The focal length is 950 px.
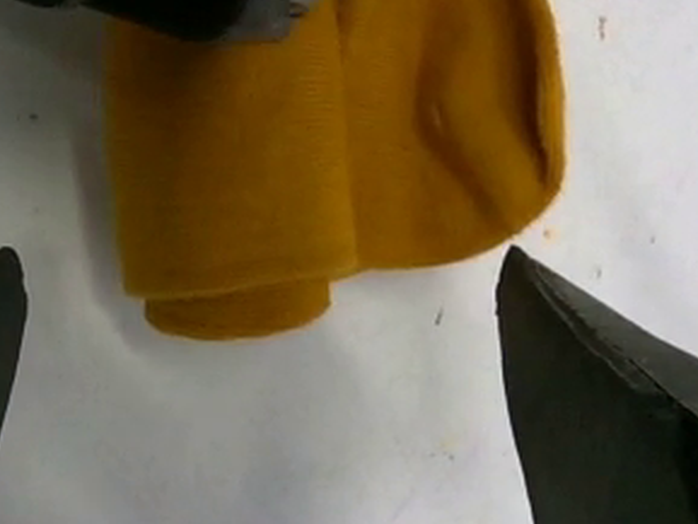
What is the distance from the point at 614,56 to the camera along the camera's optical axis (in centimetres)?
25.0

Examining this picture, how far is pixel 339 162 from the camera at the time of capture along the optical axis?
0.520 ft

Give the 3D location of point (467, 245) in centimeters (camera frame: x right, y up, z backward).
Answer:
(2.4, 0.4, -19.5)

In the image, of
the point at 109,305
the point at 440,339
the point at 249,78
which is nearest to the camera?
the point at 249,78

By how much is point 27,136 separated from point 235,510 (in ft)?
0.30

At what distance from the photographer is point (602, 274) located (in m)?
0.26

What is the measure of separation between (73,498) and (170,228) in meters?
0.07

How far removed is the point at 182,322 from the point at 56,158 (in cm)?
4.0

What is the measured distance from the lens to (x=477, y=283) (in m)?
0.24

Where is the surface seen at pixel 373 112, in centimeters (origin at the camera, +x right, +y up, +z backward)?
(0.5, 3.0, -19.1)

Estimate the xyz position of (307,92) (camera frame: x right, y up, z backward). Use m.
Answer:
(-0.007, 0.028, -0.153)

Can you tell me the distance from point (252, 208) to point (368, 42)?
0.05m

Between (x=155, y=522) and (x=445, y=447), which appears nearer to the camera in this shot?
(x=155, y=522)

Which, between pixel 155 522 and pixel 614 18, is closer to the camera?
pixel 155 522

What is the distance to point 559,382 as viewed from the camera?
0.395 ft

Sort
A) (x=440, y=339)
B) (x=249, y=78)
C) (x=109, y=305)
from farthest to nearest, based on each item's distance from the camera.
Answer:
(x=440, y=339)
(x=109, y=305)
(x=249, y=78)

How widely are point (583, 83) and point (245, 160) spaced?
0.13m

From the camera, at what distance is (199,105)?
0.488ft

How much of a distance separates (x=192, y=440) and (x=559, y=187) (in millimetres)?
91

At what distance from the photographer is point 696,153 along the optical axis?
27.4 cm

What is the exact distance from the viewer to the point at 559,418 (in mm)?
121

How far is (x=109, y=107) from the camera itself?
0.16 metres
